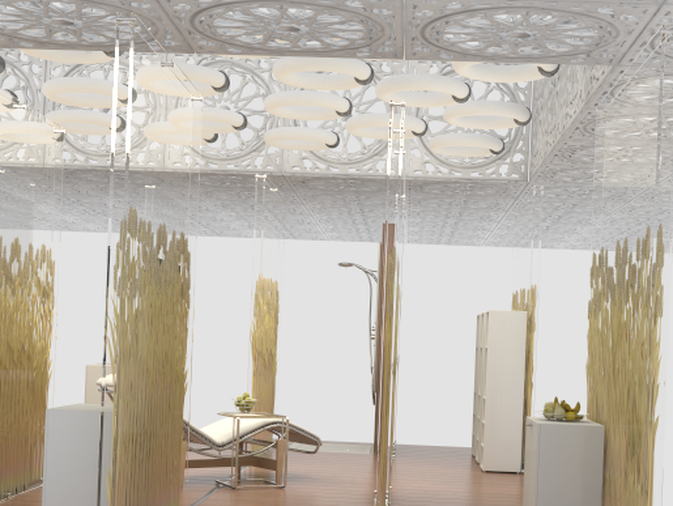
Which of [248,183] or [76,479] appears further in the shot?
[248,183]

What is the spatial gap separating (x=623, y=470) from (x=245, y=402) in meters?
3.79

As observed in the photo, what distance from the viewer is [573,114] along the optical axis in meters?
8.65

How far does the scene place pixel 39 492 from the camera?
7.94m

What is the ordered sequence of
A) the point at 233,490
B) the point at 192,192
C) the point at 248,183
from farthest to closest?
the point at 248,183
the point at 233,490
the point at 192,192

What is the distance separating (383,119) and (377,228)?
6.70 meters

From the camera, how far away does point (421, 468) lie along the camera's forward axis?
413 inches

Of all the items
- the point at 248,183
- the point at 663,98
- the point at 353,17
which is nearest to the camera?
the point at 663,98

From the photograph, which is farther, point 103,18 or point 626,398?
point 103,18

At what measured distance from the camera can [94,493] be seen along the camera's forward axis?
5672 millimetres

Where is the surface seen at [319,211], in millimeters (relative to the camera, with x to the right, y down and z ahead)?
(-216, -526, 14872)

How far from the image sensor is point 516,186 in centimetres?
1196

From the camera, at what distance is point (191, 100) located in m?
6.93

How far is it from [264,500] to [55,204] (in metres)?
2.61

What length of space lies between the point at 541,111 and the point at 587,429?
529 cm

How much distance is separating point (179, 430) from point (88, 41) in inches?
91.3

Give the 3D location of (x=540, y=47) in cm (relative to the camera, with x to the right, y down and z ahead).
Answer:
(113, -113, 651)

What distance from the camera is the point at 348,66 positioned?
8.18m

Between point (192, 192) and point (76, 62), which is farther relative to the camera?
point (76, 62)

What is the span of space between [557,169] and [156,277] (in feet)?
18.3

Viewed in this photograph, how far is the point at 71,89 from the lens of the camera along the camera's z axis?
9216mm

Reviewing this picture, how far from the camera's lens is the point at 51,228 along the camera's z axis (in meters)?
8.37

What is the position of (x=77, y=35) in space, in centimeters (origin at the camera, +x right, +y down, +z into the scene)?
(-146, -122, 670)
